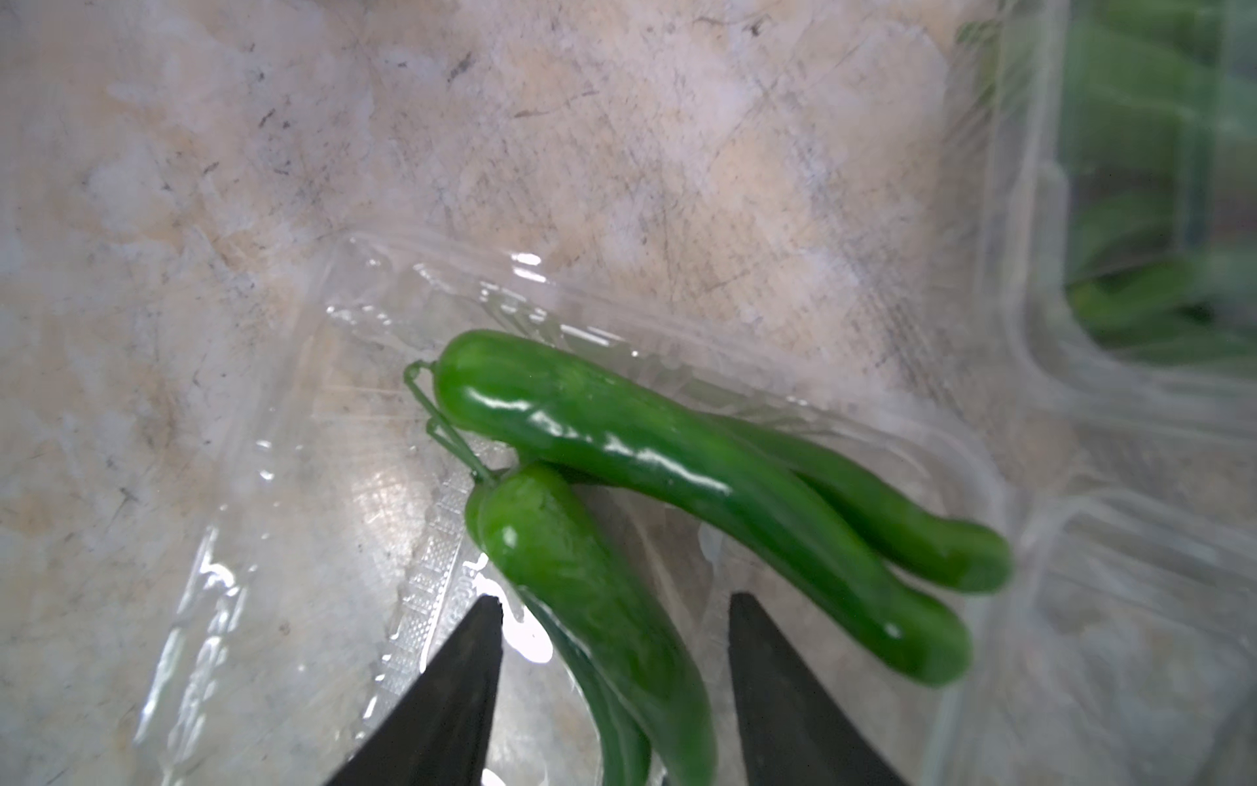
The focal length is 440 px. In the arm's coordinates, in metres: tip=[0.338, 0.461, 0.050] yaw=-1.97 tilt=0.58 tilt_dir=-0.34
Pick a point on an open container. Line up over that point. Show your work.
Open container: at (306, 544)
Where the gripper would land: (616, 627)
Gap right in the picture ~ -0.096 m
Gap up in the picture ~ 0.006 m
Picture right, in the arm's axes = (cos(yaw), sin(yaw)) = (cos(-1.97), sin(-1.97)) = (-0.389, -0.921)
Picture up, in the arm's axes = (-sin(yaw), cos(yaw)) = (0.921, -0.389)
Move = gap right * picture right + gap up * picture up = -0.096 * (-0.389, -0.921) + 0.006 * (0.921, -0.389) = (0.043, 0.086) m
New position = tip + move = (0.338, 0.461) + (0.043, 0.086) = (0.381, 0.547) m
Length of the move = sqrt(0.043**2 + 0.086**2) = 0.096 m
Already lined up (within 0.02 m)? 0.096 >= 0.02, so no
